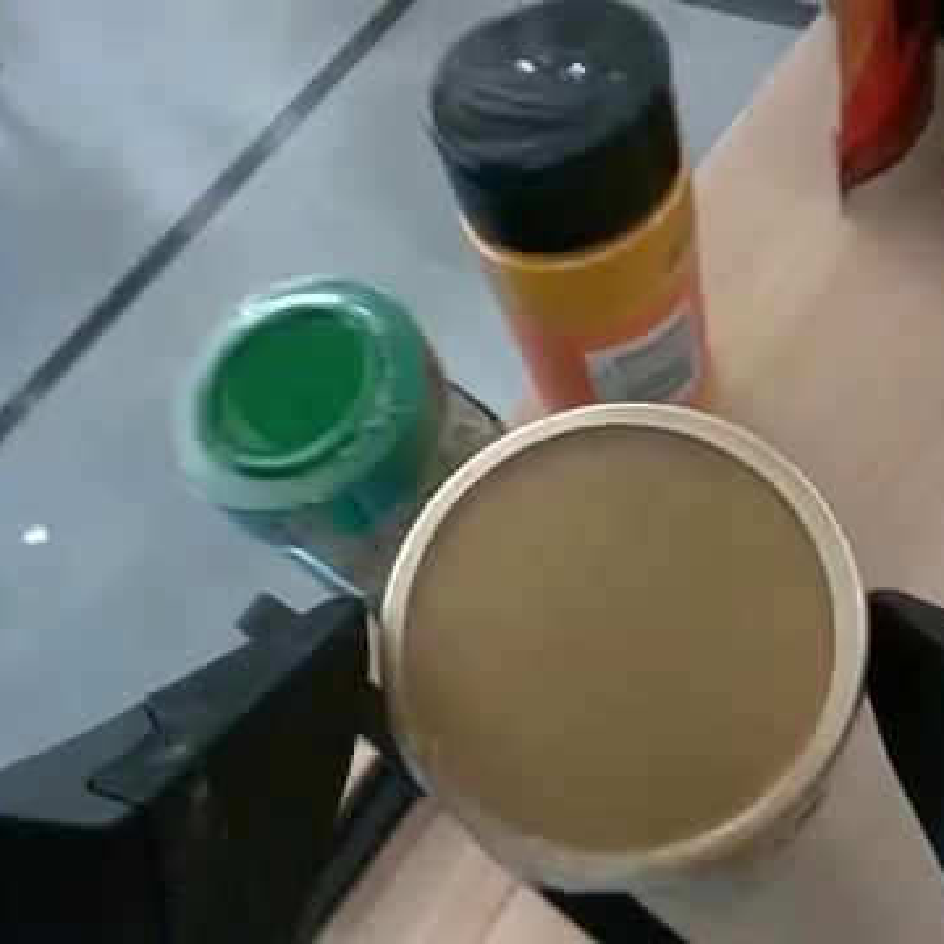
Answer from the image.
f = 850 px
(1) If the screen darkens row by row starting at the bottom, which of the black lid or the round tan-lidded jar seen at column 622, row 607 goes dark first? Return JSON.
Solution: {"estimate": "the round tan-lidded jar"}
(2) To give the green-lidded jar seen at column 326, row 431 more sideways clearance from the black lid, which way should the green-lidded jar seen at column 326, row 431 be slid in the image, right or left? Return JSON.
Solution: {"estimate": "left"}
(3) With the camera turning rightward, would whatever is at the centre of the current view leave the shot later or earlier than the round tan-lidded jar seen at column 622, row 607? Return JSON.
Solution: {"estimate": "earlier"}
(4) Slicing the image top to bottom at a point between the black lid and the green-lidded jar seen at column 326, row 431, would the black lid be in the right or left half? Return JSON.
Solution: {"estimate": "right"}
